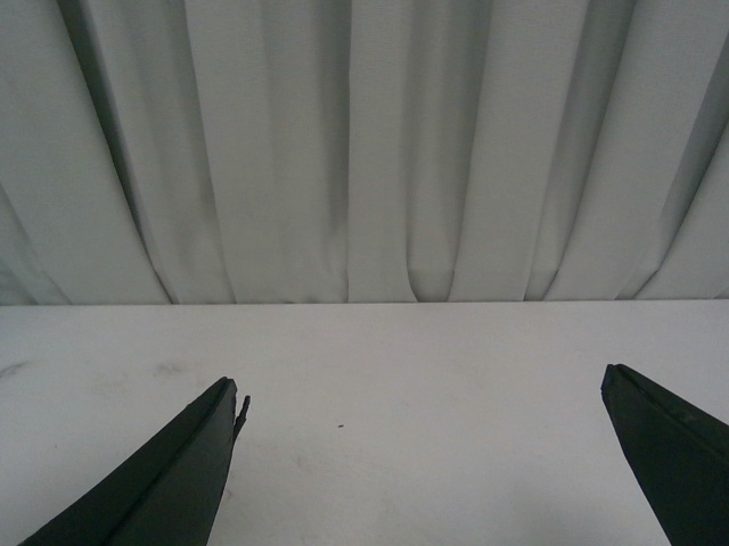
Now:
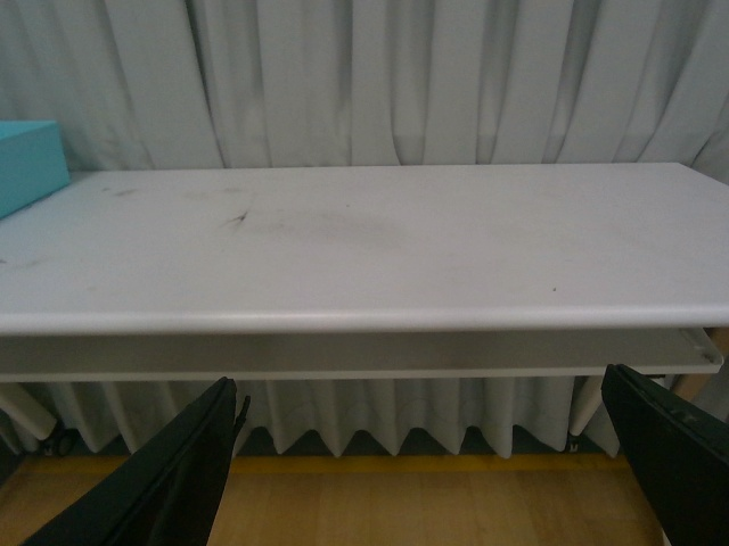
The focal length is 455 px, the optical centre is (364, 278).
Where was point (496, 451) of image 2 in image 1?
hidden
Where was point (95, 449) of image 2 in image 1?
hidden
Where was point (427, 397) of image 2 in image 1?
hidden
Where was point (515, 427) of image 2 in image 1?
hidden
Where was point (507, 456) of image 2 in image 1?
hidden
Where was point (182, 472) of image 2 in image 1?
on the gripper
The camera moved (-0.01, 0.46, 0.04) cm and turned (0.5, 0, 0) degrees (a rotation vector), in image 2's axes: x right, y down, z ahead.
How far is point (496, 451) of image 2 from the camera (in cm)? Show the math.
Match in image 1: hidden, so can't triangulate
Depth ≈ 95.0 cm
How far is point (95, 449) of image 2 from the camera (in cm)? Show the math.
Match in image 1: hidden, so can't triangulate
Depth ≈ 93.3 cm
